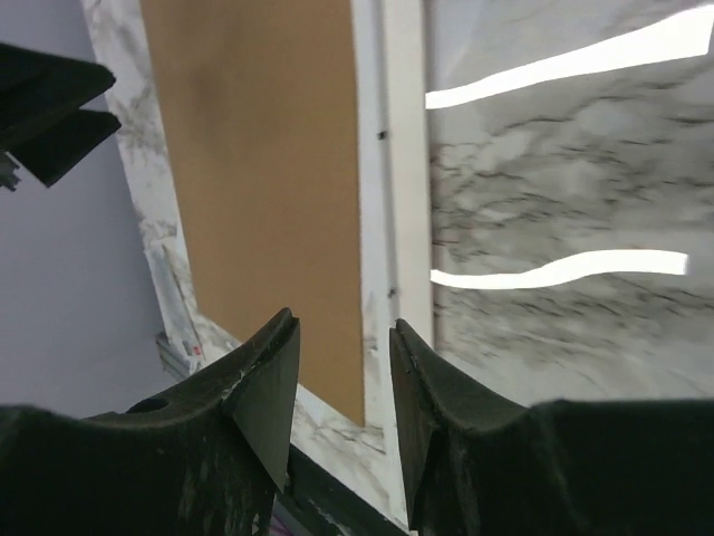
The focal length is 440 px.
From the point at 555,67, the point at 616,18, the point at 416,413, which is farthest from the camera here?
the point at 555,67

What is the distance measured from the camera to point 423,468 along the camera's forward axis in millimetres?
74

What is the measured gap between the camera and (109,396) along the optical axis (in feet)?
2.438

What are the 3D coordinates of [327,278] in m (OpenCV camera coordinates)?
(-0.026, 0.006, 0.350)

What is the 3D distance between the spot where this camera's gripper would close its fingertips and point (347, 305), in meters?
0.193

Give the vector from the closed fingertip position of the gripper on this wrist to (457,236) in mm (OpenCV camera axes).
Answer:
(61, -39, 101)

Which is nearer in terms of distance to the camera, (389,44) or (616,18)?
(616,18)

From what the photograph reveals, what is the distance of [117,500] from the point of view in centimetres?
4.7

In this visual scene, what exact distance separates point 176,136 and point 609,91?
42.2 cm

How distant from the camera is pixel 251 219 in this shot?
40.6cm

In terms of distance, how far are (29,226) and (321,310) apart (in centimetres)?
49.9

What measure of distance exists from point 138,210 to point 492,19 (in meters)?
0.579

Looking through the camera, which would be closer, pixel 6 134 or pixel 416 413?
pixel 416 413

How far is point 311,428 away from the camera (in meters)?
0.451

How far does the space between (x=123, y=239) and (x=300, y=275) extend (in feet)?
1.495

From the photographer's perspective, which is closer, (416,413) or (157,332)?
(416,413)

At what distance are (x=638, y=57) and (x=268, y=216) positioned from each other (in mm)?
289

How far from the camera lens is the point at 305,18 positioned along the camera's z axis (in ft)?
0.920

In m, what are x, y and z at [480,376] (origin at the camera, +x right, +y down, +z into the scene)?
(0.074, 0.065, 0.269)

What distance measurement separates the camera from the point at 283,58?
0.307 metres

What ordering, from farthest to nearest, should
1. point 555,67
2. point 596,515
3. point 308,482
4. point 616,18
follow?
point 308,482, point 555,67, point 616,18, point 596,515

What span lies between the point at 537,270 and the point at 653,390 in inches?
2.93

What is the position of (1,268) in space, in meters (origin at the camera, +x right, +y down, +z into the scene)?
(-0.496, -0.003, 0.596)

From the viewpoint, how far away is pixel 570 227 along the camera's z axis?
20.3cm

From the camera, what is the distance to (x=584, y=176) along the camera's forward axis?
192 millimetres

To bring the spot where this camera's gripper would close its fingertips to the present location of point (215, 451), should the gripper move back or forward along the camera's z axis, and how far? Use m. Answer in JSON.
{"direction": "back", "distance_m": 0.080}

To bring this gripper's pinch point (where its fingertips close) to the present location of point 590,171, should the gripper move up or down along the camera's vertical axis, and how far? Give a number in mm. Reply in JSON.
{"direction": "up", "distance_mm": 63}
